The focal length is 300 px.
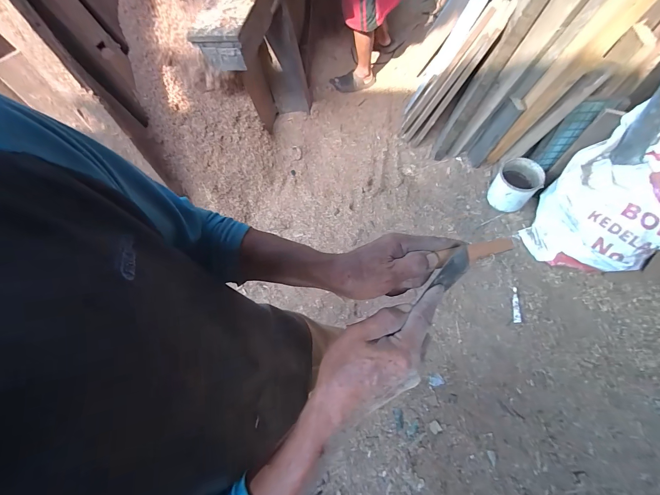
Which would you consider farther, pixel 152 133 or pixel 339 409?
pixel 152 133

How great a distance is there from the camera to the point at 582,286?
4.385 feet

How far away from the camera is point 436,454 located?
1.138 metres

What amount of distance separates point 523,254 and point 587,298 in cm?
31.0

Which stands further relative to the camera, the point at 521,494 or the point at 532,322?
the point at 532,322

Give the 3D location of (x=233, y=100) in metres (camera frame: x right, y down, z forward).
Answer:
(-0.467, -0.711, 1.454)

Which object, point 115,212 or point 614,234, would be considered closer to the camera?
point 115,212

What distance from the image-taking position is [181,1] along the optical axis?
1.284 metres

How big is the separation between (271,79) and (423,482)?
6.267ft

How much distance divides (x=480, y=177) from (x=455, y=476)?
132.0 centimetres

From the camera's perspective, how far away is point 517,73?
1169 millimetres

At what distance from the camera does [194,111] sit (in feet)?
4.745

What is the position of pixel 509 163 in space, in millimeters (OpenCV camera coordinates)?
(818, -385, 1374)

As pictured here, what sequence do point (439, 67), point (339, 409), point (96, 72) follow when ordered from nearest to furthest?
1. point (339, 409)
2. point (96, 72)
3. point (439, 67)

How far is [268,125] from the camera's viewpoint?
1.737 m

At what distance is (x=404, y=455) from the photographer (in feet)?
3.755

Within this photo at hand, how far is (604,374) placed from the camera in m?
1.229

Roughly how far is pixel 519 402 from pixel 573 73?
1244mm

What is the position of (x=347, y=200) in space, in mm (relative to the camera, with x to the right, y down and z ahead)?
(93, -249, 1581)

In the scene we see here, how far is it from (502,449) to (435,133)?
143.0 centimetres

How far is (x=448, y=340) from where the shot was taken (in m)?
1.296

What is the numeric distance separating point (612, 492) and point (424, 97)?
1760mm

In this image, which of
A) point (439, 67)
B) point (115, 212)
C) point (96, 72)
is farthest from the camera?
point (439, 67)
